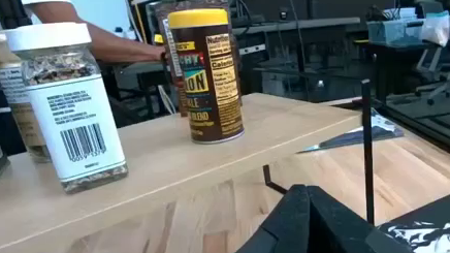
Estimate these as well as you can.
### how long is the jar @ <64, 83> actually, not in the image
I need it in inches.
4.4

